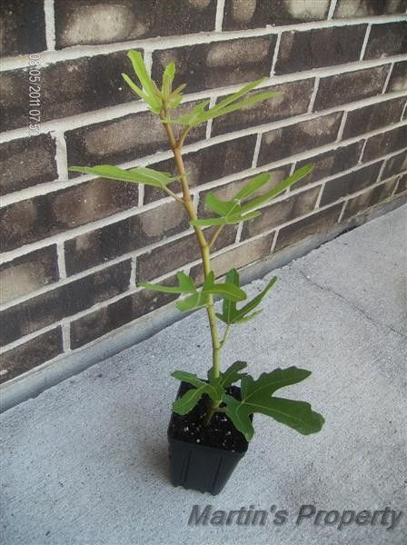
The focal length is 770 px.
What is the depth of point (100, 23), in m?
0.927
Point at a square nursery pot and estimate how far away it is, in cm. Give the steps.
Location: (203, 447)
Edge pixels: (203, 395), (203, 491)
Apparent span = 491 - 395 = 96 px
Actual span ≈ 12.5 cm
Depth = focal length × actual span / apparent span = 770 × 12.5 / 96 = 100.3 cm
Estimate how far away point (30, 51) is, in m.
0.893
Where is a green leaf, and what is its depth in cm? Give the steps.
Location: (223, 105)
Edge pixels: (163, 122), (279, 92)
Apparent span = √((279 - 163)² + (122 - 92)²) = 120 px
Actual span ≈ 12.5 cm
Depth = focal length × actual span / apparent span = 770 × 12.5 / 120 = 80.2 cm
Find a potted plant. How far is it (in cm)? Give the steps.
Location: (223, 389)
Edge pixels: (172, 65), (219, 490)
Apparent span = √((219 - 172)² + (490 - 65)²) = 428 px
Actual span ≈ 52.2 cm
Depth = focal length × actual span / apparent span = 770 × 52.2 / 428 = 93.9 cm
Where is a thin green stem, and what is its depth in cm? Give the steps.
Location: (201, 242)
Edge pixels: (165, 104), (209, 420)
Apparent span = √((209 - 165)² + (420 - 104)²) = 319 px
Actual span ≈ 35.8 cm
Depth = focal length × actual span / apparent span = 770 × 35.8 / 319 = 86.4 cm
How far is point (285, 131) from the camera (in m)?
1.263
